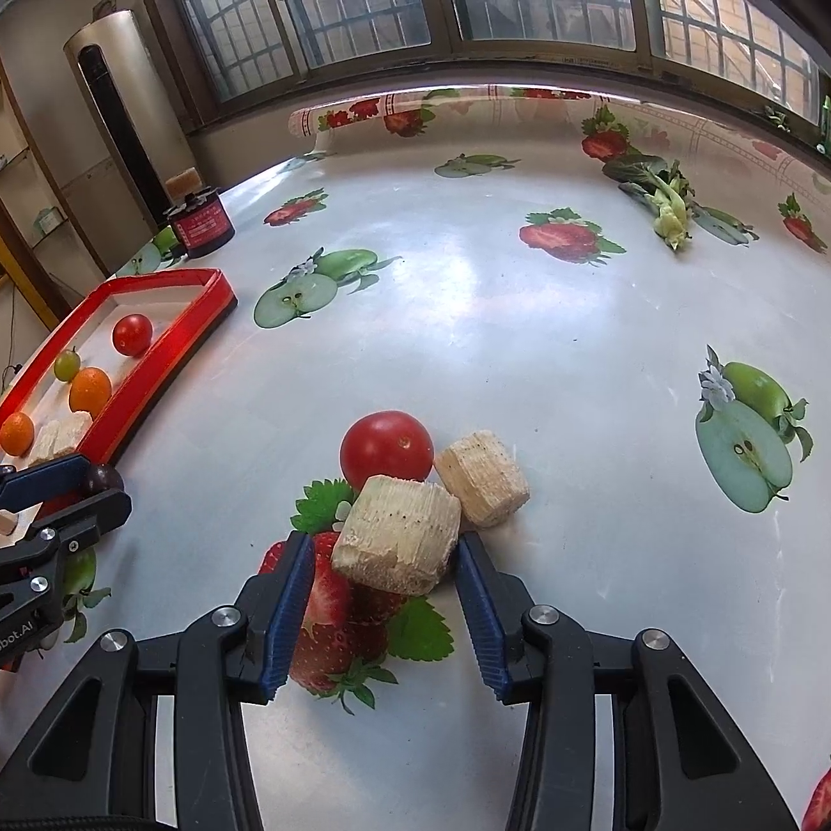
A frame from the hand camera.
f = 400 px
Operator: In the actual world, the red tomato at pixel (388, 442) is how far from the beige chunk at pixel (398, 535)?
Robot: 31 millimetres
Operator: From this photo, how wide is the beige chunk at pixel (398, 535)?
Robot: 31 millimetres
